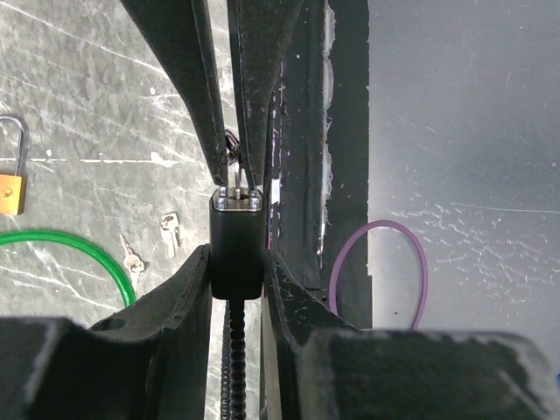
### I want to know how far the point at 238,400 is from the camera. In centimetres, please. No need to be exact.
Depth: 12cm.

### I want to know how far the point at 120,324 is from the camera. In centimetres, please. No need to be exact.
Depth: 7cm.

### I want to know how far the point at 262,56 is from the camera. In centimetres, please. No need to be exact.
Depth: 9cm.

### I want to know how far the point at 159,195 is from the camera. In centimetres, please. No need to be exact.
Depth: 44cm.

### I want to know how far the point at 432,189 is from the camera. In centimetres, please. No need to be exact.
Depth: 48cm.

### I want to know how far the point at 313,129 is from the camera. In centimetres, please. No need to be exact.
Depth: 46cm.

